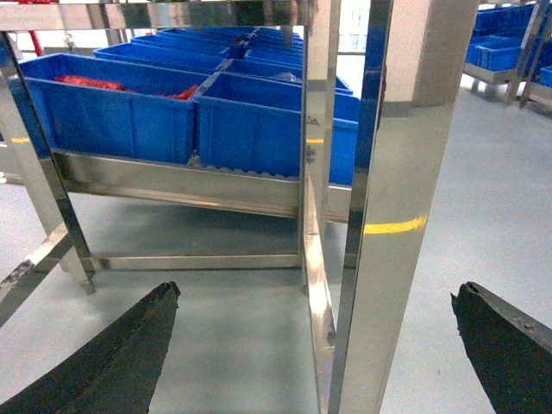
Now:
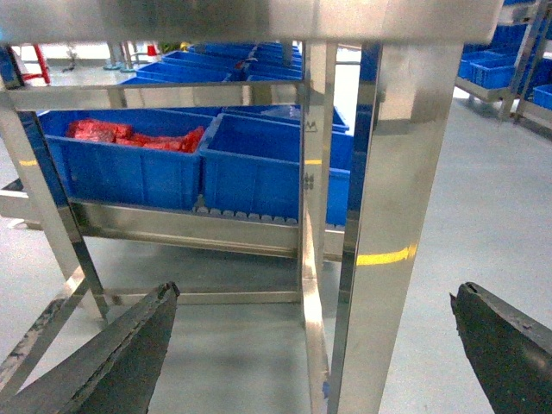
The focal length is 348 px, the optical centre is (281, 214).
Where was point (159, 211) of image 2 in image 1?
[150, 164]
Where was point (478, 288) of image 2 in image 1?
on the gripper
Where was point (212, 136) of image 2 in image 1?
[208, 87]
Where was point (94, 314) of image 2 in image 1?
[78, 277]
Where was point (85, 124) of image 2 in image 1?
[73, 79]
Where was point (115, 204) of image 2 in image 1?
[101, 156]
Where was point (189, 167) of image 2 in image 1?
[182, 115]
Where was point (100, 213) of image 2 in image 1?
[85, 165]
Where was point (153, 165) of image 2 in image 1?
[142, 112]
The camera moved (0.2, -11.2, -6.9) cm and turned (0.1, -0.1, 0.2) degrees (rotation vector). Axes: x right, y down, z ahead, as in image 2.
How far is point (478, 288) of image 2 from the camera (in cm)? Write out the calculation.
Same point in image 1: it moves with the camera, so can't triangulate
Depth by eye ~ 9.1 cm
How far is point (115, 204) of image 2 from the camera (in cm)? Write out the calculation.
Same point in image 1: (101, 156)
Lens distortion: small
Corrected for the turn = (101, 156) rotated by (-0.1, 0.1, -0.2) degrees = (102, 157)
Parallax in y = 157 - 204 = -47 px
Pixels from centre = 157 - 214 = -57 px
Depth = (focal length * move down - pixels from centre * move ahead) / parallax = (348 * (-11.2) - (-57) * (-6.9)) / (-47) = (-3897.6 - 393.3) / (-47) = -4290.9 / (-47) = 91.3 cm
